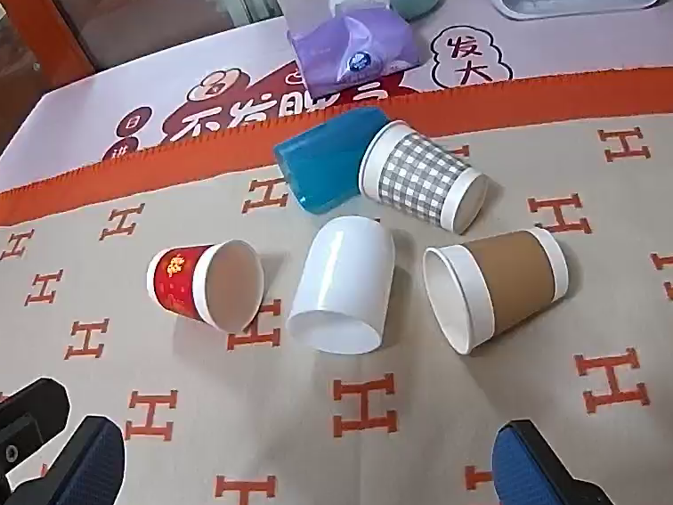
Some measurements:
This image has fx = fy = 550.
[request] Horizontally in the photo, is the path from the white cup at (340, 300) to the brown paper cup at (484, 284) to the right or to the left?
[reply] Right.
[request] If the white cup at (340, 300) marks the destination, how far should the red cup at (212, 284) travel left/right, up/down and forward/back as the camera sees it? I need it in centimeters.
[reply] Right: 9.5 centimetres, down: 1.1 centimetres and back: 4.0 centimetres.
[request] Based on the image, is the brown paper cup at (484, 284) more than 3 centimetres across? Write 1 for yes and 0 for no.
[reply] 1
